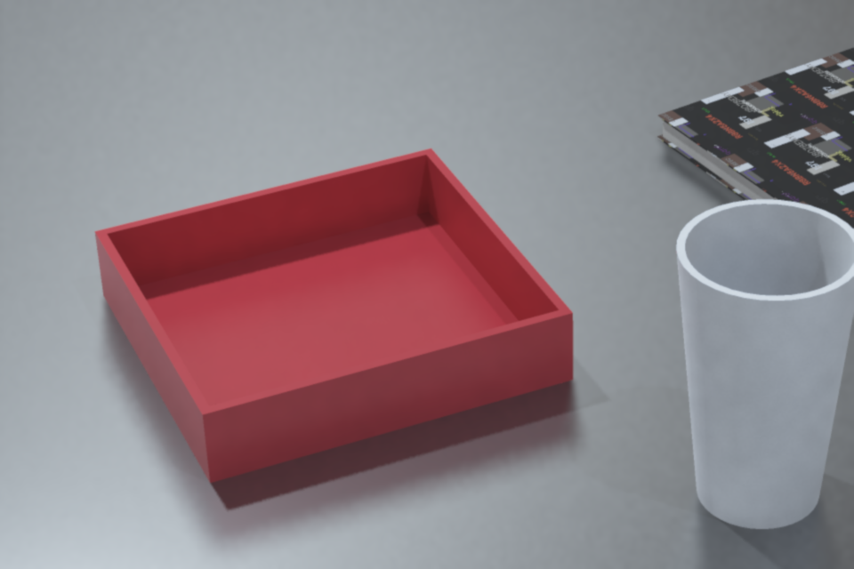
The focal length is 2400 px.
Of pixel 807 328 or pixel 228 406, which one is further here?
pixel 228 406

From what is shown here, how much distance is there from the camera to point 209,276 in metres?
1.056

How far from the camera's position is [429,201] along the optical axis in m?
1.089

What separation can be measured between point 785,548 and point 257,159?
36.6cm

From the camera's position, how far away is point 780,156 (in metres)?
1.104

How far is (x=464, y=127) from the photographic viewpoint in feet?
3.813

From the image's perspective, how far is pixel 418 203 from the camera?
1.089 m

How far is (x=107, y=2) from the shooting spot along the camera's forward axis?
1288mm

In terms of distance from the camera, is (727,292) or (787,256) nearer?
(727,292)

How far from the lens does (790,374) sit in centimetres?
85.5

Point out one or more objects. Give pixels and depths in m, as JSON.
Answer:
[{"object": "cup", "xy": [764, 353], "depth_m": 0.849}]

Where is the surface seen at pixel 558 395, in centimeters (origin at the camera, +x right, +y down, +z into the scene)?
(5.3, 4.5, 97.8)

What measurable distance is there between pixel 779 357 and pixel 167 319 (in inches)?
11.67

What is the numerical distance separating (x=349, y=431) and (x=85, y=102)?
318 mm

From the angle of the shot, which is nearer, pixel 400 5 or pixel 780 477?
pixel 780 477

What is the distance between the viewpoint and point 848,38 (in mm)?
1223

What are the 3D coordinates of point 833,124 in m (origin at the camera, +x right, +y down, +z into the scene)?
(0.191, -0.075, 1.126)

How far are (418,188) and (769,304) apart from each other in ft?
0.929
